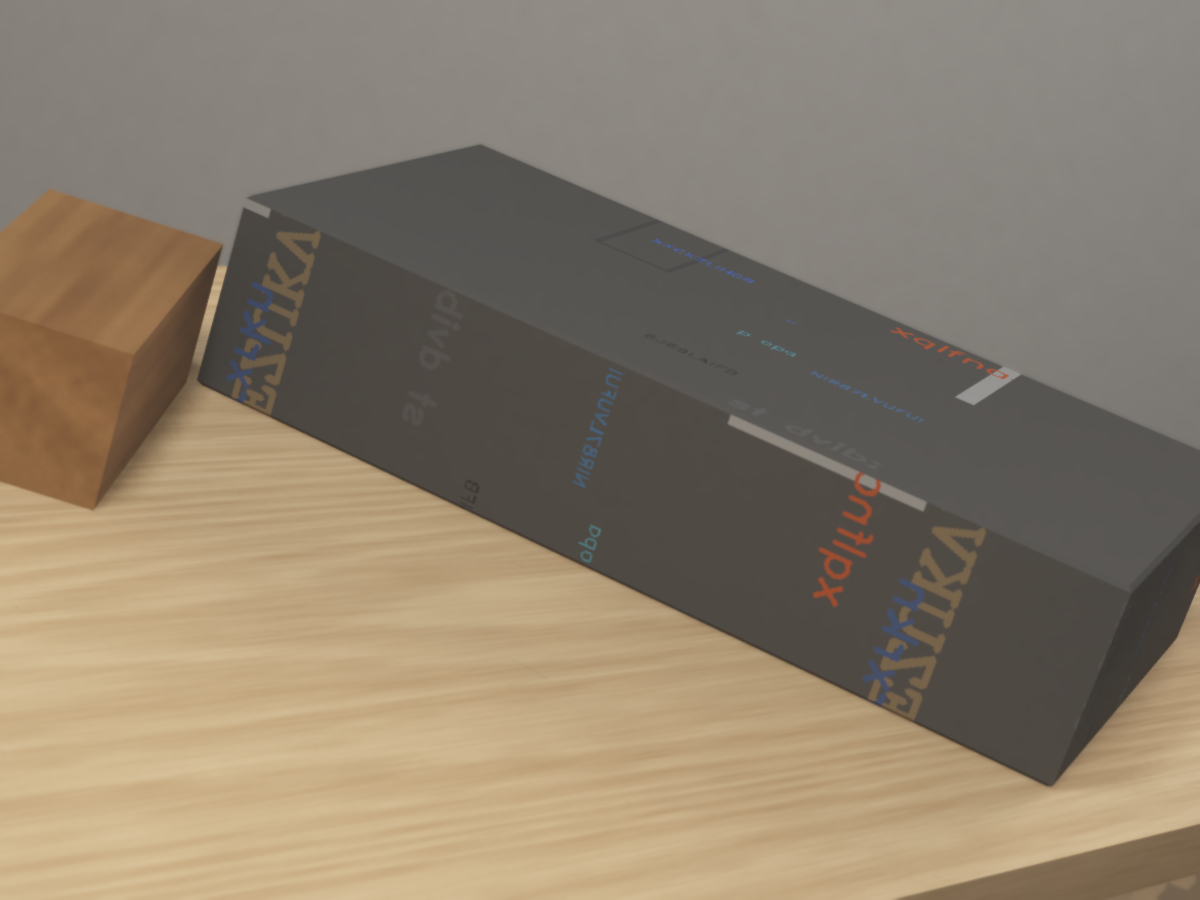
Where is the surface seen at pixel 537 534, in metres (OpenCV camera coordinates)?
(-0.010, 0.014, 0.454)

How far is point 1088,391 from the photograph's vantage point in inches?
184.29

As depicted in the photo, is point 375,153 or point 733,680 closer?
point 733,680

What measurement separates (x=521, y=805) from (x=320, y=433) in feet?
0.383

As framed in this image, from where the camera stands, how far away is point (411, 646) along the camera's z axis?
1.326 feet

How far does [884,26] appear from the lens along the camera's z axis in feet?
13.785

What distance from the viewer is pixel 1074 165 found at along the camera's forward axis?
14.631ft

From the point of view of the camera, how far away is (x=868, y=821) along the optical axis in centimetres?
39.6

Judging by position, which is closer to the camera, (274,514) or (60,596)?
(60,596)

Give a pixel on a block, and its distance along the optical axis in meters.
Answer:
[92,340], 0.406 meters

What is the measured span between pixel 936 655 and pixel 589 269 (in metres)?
0.100

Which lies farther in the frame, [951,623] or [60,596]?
[951,623]

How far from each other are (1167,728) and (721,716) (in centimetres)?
9.3

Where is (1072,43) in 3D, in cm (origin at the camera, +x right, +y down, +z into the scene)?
(75.3, -64.8, 435.2)

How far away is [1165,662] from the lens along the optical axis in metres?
0.493

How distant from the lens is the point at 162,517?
42.0cm

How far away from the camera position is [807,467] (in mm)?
431

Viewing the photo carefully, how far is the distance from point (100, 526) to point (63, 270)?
45 mm
